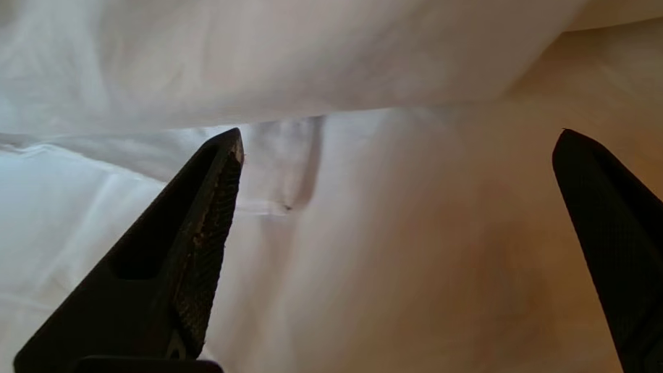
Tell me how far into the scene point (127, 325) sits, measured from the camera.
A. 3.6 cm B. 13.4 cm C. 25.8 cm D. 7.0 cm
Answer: D
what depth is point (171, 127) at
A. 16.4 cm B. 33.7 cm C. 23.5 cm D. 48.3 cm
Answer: A
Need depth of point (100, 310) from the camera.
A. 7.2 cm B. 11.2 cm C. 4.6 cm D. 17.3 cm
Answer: A
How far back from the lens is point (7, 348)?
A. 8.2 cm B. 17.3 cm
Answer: B
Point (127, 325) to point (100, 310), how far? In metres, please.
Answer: 0.006 m
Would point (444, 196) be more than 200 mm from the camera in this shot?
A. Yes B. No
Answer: B
